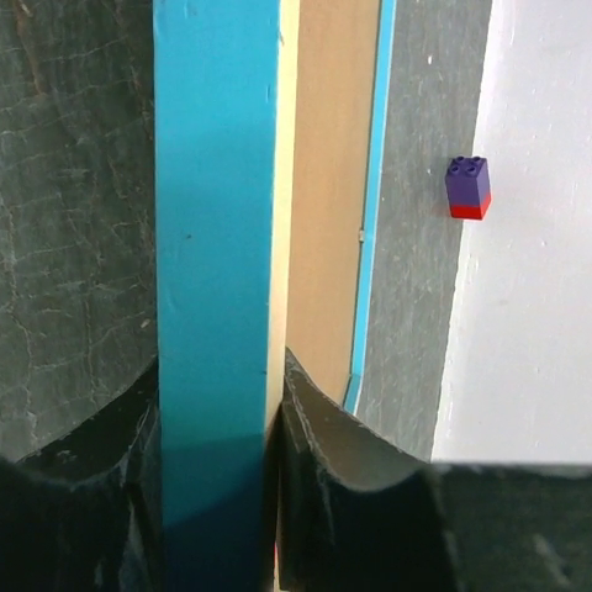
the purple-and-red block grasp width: 0.043 meters
